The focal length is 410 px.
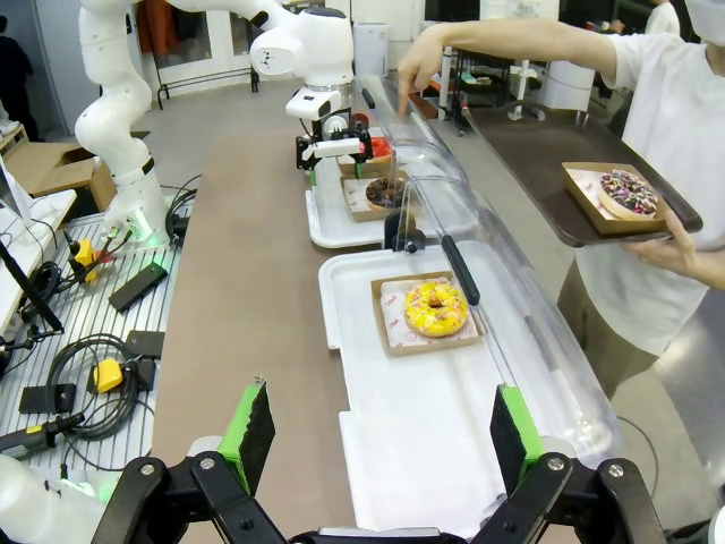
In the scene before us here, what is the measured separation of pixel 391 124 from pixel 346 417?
0.48m

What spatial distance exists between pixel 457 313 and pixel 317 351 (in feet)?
0.67

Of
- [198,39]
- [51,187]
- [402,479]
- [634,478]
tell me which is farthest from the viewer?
[198,39]

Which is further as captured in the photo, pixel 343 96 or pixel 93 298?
pixel 93 298

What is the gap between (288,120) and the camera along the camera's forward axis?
10.257 ft

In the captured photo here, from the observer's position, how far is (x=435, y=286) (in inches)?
24.12

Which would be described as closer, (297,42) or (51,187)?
(297,42)

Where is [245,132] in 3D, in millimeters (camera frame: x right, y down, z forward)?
(-935, -1187, 3028)

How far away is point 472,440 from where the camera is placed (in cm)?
46.9

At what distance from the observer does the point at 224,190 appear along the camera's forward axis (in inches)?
34.36

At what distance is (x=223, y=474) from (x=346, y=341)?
0.48m

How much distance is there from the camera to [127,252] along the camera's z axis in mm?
943

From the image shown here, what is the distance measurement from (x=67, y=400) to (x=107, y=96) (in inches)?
25.37

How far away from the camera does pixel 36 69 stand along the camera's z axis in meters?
2.86

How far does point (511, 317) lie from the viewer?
38.2 cm

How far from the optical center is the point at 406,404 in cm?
51.0

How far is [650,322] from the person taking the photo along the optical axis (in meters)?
0.63

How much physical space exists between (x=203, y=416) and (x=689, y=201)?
75.2cm

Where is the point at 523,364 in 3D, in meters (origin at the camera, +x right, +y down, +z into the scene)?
(0.144, 0.074, 0.347)

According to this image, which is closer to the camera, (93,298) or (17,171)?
(93,298)

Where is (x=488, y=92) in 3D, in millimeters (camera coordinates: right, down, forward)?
(987, -1497, 2921)

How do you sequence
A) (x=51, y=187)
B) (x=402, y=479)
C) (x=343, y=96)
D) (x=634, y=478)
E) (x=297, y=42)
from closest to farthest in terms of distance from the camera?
(x=634, y=478) < (x=402, y=479) < (x=297, y=42) < (x=343, y=96) < (x=51, y=187)

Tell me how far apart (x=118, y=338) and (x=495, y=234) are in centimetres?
72.3
